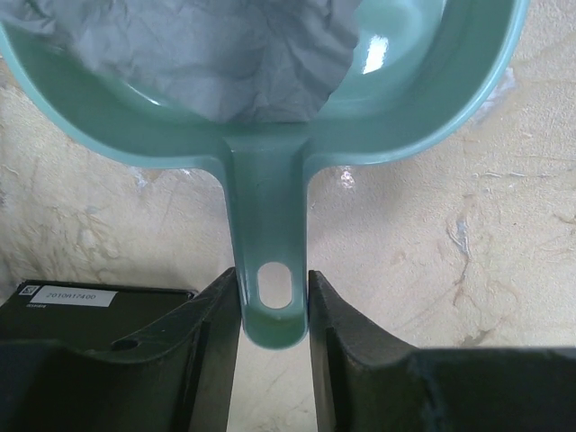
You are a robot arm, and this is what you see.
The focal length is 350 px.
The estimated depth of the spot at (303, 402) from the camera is 274 millimetres.
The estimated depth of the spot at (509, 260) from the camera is 177 millimetres.
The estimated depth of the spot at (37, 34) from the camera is 101 millimetres.
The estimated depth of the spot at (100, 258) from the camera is 181 millimetres.
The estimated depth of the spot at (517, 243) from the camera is 170 millimetres.
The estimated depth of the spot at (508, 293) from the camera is 192 millimetres.
